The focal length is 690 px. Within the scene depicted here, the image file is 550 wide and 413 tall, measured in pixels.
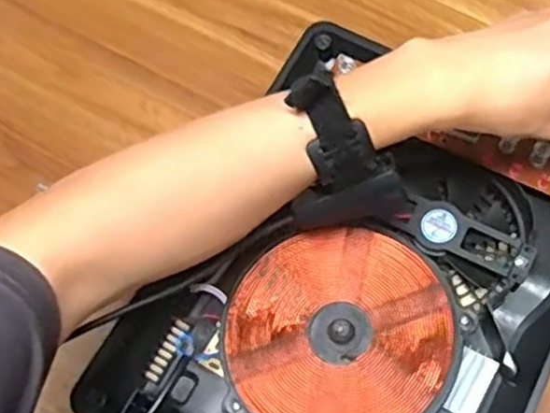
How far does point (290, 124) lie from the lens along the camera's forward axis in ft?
1.253

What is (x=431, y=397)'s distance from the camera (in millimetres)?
430

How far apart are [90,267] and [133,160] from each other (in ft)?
0.198

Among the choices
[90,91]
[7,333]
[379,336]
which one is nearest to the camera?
[7,333]

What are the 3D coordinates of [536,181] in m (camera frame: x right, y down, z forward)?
(0.188, -0.018, 0.484)

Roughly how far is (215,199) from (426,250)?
175 mm

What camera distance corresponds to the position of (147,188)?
1.238 feet

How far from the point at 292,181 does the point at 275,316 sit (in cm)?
11.8

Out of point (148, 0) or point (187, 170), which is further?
point (148, 0)

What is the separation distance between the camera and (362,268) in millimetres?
476

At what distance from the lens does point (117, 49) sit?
65.2 cm

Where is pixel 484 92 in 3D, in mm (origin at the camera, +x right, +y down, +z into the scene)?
(116, -63, 380)

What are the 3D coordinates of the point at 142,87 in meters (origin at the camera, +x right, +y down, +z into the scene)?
(-0.110, -0.099, 0.631)

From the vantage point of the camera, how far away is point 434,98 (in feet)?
1.250

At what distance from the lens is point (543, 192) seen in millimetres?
482

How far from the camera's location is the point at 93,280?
382 millimetres

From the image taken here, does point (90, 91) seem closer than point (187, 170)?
No

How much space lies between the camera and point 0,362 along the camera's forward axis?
0.330 m

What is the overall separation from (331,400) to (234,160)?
0.172 m

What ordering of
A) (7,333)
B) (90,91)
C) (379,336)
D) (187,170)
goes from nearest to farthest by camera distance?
1. (7,333)
2. (187,170)
3. (379,336)
4. (90,91)

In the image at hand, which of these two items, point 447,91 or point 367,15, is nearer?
point 447,91

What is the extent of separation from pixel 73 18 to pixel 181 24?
9.6 centimetres

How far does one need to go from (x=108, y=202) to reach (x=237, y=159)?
69 mm
